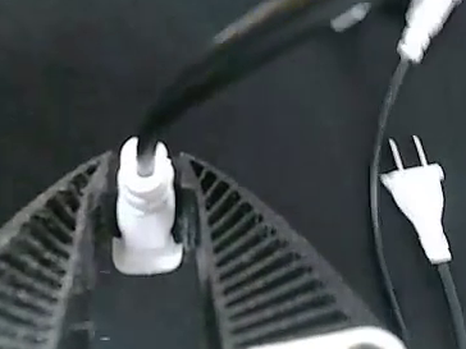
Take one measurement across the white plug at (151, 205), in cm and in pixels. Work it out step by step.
Actual span ~ 1.2 cm
Opposite edges: (117, 205), (174, 205)
Span in the image = 174 - 117 = 57 px
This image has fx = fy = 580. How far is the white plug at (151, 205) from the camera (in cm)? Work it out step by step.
Depth = focal length * actual span / span in the image = 580 * 1.2 / 57 = 12.2 cm
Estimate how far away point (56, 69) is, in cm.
23.7
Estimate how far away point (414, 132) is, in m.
0.265
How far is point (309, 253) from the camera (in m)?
0.099
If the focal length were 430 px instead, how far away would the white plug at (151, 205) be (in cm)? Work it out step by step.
Depth = focal length * actual span / span in the image = 430 * 1.2 / 57 = 9.1 cm
